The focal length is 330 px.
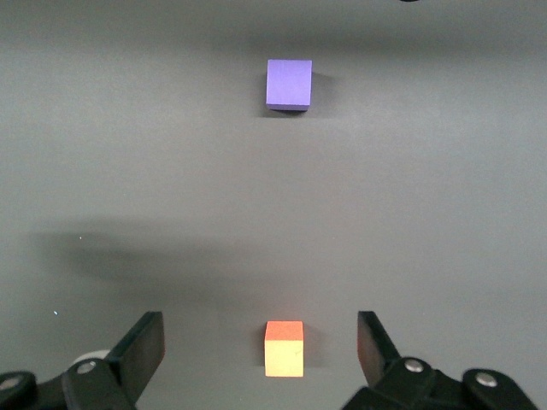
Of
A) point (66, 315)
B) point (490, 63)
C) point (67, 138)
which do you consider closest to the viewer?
point (490, 63)

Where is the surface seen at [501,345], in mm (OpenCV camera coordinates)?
(383, 237, 556)

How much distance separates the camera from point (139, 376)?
0.128m

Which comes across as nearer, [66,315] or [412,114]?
[412,114]

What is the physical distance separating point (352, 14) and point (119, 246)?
0.526 meters

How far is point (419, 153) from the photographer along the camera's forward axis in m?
0.515

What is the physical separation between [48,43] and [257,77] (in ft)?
1.101

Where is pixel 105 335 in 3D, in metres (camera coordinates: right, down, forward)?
(-0.306, 0.232, 0.590)

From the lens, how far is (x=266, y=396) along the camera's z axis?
0.594m

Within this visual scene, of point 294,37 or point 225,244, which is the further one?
point 225,244

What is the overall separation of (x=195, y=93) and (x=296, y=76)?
6.58 inches

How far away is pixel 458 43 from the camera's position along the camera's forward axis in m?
0.488

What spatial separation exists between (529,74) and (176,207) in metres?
0.581

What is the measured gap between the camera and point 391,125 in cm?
51.0

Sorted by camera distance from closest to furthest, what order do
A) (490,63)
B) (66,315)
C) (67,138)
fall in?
1. (490,63)
2. (67,138)
3. (66,315)

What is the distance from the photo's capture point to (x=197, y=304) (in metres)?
0.572

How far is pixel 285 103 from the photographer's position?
0.459m

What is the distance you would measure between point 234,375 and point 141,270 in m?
0.250

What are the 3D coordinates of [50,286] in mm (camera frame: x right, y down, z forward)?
(-399, 142, 581)

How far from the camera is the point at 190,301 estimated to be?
57.2 cm

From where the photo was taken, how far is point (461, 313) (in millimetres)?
551

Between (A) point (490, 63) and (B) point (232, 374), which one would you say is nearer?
(A) point (490, 63)

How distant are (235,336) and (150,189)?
0.960 ft
